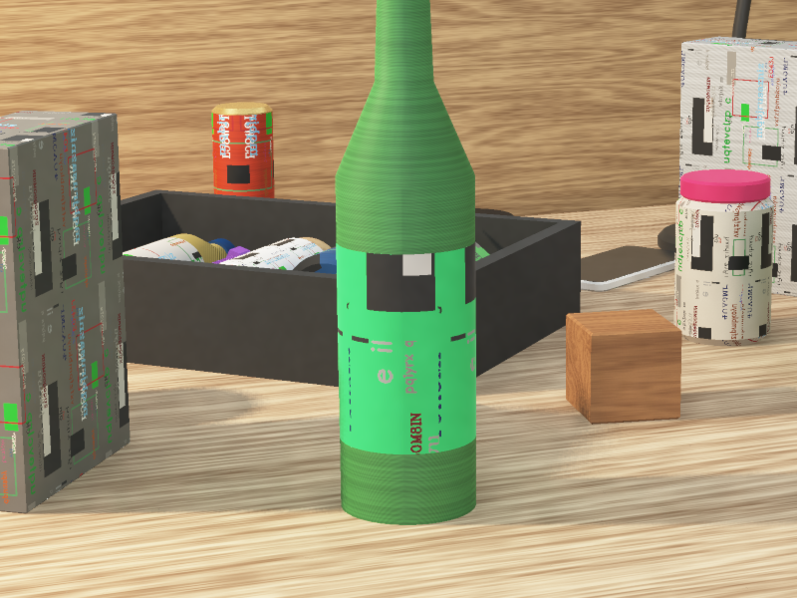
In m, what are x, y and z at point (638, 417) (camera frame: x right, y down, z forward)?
(0.152, 0.075, 1.350)

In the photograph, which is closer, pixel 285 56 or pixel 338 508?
pixel 338 508

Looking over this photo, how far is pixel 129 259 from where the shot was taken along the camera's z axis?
1498mm

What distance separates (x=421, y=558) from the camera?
110.4 centimetres

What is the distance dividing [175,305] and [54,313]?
0.286m

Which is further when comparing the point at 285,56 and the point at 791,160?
the point at 285,56

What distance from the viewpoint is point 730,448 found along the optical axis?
50.89 inches

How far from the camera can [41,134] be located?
46.78 inches

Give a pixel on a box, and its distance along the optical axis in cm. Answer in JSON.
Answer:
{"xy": [60, 302], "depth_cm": 121.0}

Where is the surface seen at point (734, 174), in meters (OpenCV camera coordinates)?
(0.245, -0.090, 1.550)

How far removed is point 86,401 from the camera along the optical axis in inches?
49.25

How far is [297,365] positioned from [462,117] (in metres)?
0.651

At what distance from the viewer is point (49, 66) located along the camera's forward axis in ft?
6.255

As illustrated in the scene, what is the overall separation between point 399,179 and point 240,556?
214 mm

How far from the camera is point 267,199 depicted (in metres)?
1.730

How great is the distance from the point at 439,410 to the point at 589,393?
219 millimetres

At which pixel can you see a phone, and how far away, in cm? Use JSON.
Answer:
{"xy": [624, 267], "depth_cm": 177.8}

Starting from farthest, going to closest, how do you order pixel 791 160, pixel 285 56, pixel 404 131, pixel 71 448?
pixel 285 56
pixel 791 160
pixel 71 448
pixel 404 131

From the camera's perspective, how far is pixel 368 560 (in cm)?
110.2
